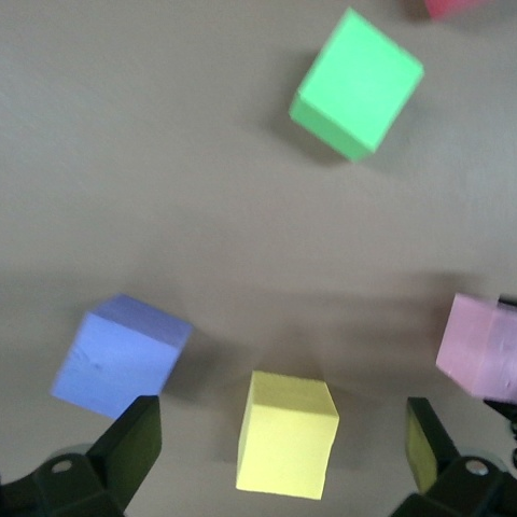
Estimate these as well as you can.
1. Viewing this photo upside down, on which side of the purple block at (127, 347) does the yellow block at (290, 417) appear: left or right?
left
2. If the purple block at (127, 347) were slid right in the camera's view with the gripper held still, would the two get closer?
yes
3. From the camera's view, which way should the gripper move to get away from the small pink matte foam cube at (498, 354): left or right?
left
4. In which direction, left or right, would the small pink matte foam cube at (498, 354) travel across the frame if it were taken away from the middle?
right
